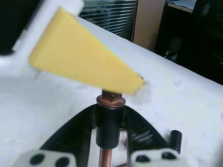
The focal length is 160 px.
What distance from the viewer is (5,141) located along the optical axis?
194 millimetres

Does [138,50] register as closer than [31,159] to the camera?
No

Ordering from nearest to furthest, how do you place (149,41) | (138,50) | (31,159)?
(31,159) < (138,50) < (149,41)

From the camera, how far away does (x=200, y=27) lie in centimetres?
54.4

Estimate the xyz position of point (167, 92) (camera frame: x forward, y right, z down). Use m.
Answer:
(0.322, 0.107, 0.019)

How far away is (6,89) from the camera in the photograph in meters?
0.26

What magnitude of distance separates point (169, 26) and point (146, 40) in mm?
316

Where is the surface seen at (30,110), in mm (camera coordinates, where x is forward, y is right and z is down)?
(236, -127, 41)

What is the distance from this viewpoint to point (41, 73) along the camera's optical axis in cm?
30.3

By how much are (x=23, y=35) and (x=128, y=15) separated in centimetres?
122.8

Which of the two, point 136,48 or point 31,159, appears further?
point 136,48

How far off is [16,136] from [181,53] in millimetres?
630

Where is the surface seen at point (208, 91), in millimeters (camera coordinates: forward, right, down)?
(348, 207, 18)

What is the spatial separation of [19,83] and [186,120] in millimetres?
296

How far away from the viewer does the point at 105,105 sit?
0.366 feet

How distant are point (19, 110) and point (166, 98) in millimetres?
253

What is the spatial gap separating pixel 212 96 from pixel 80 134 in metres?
0.34

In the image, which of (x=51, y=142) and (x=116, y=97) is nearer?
(x=51, y=142)

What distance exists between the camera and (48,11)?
69 millimetres

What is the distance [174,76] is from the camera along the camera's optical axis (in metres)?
0.37

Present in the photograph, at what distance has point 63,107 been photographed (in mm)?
251

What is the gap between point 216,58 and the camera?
54.8 cm

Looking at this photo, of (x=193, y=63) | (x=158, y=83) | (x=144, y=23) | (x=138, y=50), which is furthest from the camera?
(x=144, y=23)
